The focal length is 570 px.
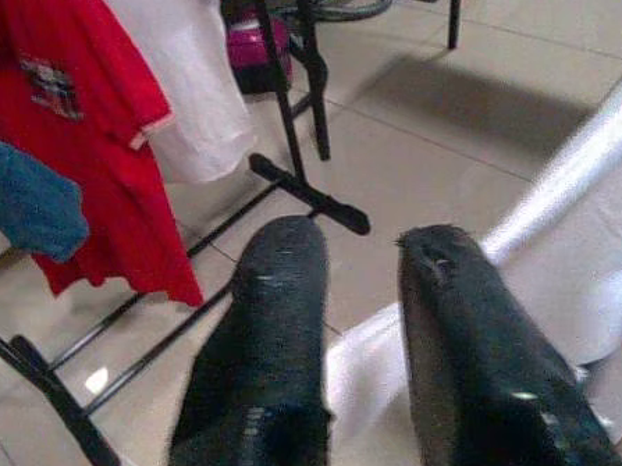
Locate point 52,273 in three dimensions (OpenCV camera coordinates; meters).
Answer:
(-0.466, 0.073, 1.020)

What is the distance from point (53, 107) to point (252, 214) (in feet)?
1.969

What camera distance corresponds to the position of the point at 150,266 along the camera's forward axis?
0.987m

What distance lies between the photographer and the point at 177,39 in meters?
0.796

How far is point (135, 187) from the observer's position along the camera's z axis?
81.2 cm

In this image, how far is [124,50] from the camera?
68.6 cm

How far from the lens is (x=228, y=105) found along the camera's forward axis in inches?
35.72

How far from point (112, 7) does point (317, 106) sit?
588 millimetres

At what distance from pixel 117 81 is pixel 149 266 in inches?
15.16

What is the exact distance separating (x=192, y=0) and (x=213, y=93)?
145 mm

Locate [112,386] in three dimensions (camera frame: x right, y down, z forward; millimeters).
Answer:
(-361, 278, 1040)

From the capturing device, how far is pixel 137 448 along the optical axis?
97.5cm

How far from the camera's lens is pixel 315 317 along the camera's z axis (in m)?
0.072

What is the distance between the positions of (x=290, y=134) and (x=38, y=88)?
559 millimetres

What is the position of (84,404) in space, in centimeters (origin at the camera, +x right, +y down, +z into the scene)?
(-41.2, 31.1, 104.2)

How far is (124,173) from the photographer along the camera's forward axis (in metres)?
0.795

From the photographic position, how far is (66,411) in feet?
3.216
